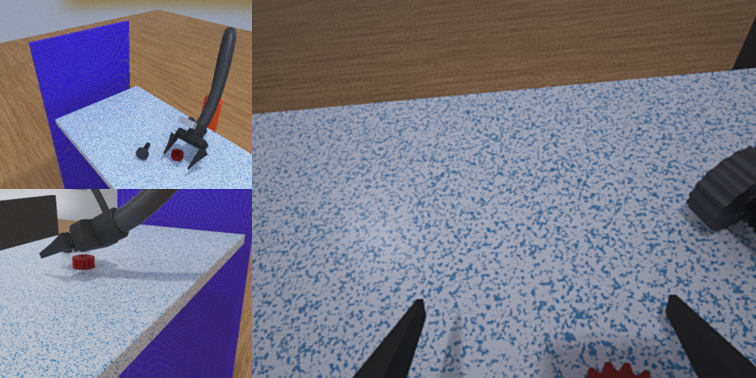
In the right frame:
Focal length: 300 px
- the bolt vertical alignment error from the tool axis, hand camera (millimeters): up 34
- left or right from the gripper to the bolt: right
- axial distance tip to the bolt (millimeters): 37
